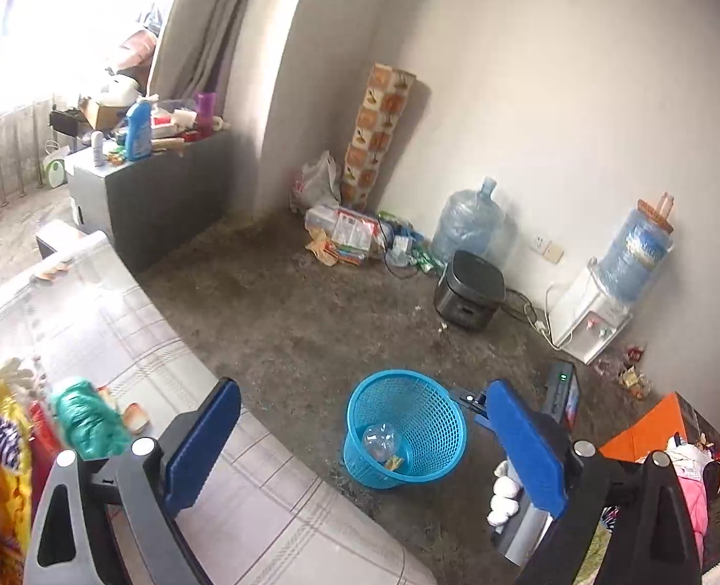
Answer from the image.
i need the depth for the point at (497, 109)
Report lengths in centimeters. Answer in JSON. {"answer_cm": 114.0}
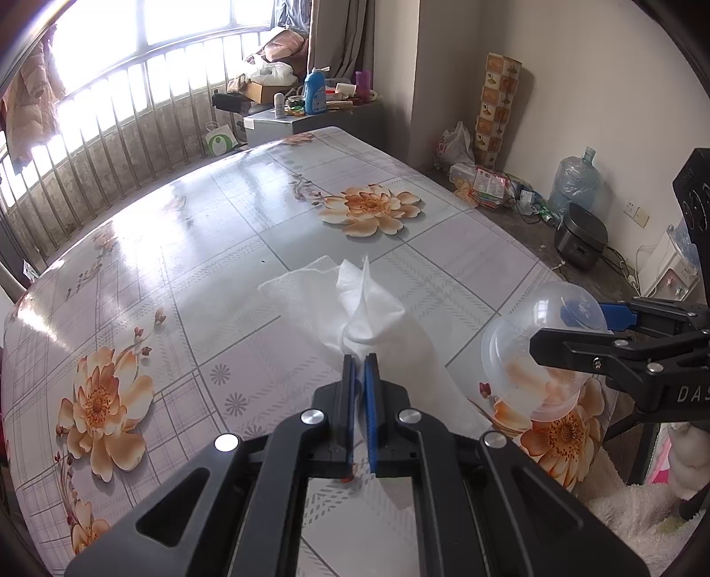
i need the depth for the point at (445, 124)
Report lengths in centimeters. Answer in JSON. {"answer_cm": 124.6}
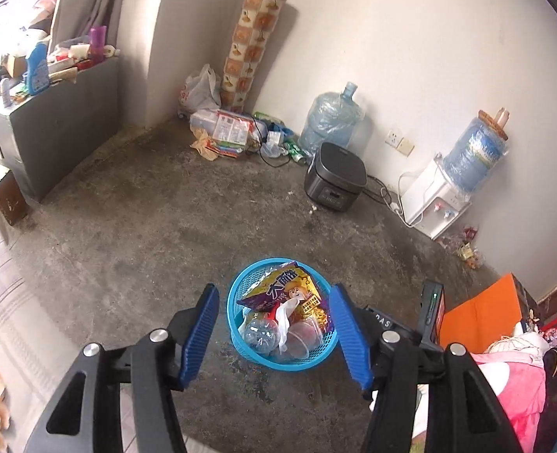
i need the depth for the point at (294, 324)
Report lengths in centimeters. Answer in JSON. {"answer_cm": 49.0}
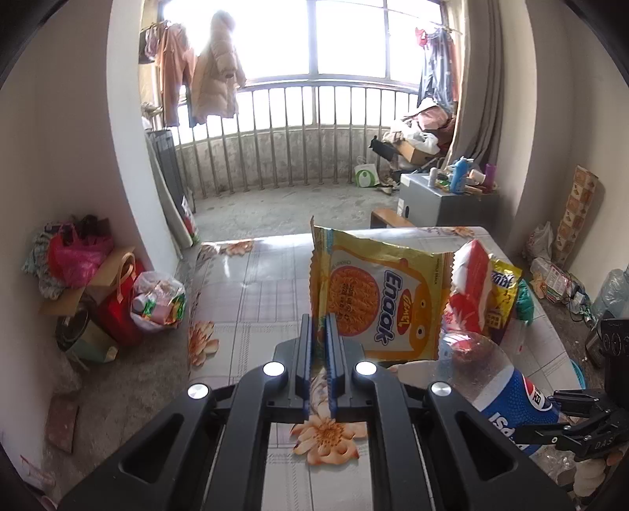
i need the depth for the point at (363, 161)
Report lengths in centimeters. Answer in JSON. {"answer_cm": 217.2}
